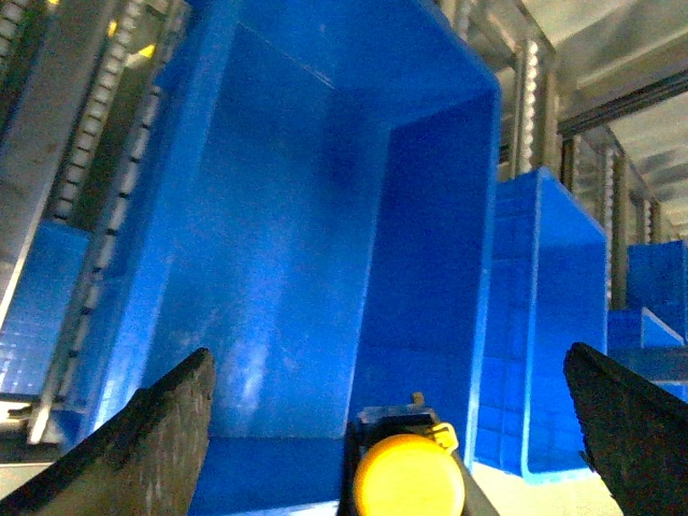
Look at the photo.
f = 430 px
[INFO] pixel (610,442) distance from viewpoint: 8.3cm
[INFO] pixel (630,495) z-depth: 7.9cm
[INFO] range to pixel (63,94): 33.9cm
